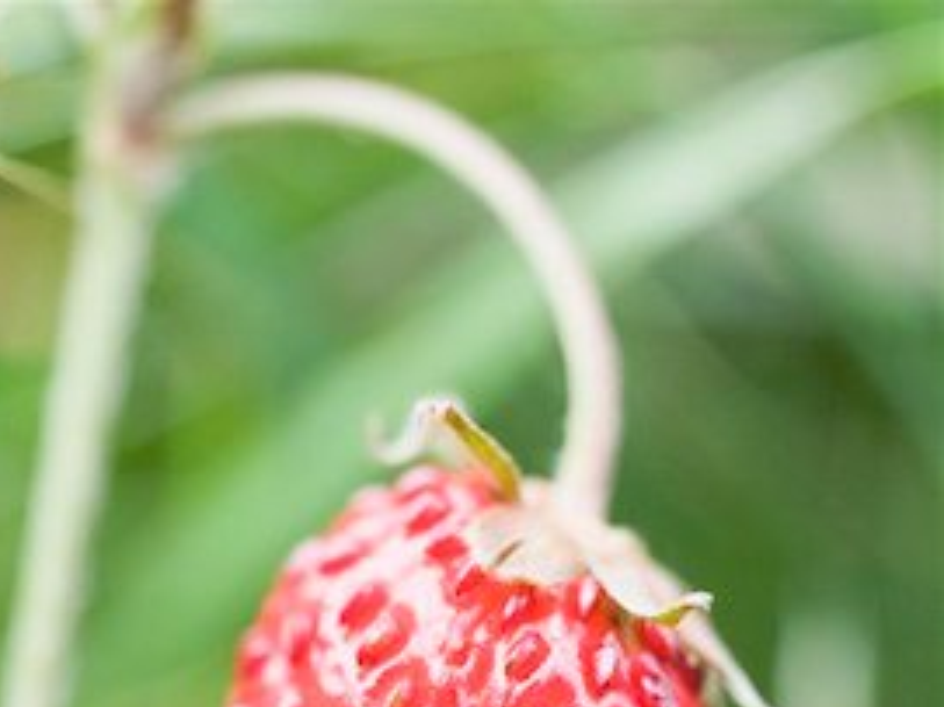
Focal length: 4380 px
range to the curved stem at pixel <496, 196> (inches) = 4.1
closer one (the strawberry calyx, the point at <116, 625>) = strawberry calyx
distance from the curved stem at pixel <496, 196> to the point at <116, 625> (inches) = 1.5
